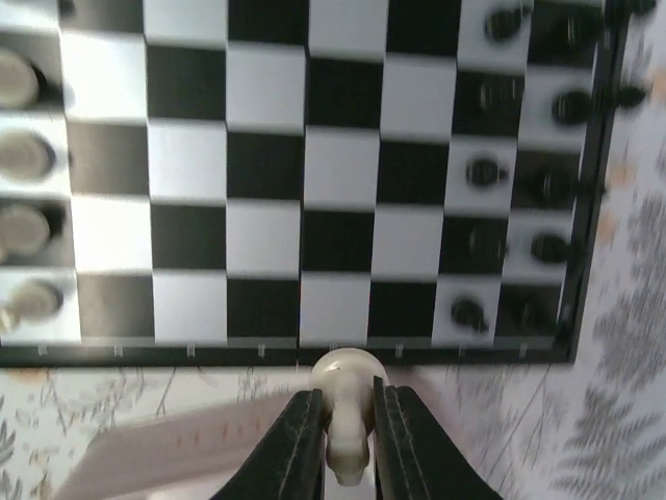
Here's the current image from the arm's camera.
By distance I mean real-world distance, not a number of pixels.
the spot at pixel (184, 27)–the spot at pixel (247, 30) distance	1.0 in.
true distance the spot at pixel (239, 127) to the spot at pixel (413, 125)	2.9 in.
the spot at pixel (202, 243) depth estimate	7.7 in.
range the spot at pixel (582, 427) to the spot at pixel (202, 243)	9.1 in.
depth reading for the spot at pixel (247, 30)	7.1 in.
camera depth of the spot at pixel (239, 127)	7.4 in.
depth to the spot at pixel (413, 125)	7.6 in.
